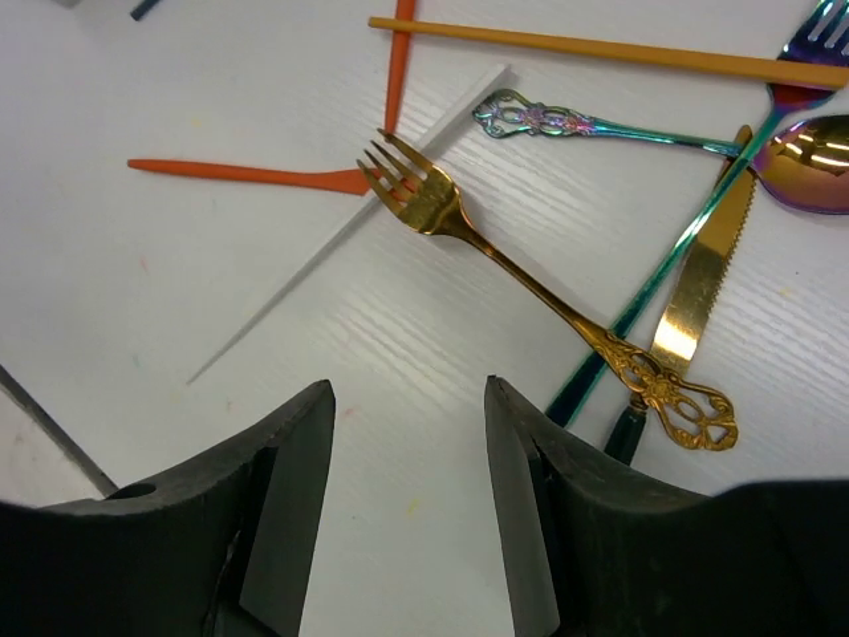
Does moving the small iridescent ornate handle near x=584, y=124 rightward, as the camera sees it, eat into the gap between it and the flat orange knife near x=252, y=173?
no

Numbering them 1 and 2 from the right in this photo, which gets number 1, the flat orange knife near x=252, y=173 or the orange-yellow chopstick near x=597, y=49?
the orange-yellow chopstick

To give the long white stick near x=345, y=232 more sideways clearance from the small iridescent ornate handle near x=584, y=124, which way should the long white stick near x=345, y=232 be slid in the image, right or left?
left

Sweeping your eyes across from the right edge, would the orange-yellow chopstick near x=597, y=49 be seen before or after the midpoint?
before

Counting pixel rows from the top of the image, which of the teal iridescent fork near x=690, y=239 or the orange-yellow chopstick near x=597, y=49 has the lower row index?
the orange-yellow chopstick

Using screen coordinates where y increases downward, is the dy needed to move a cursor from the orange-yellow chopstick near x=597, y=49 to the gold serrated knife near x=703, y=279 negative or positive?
positive

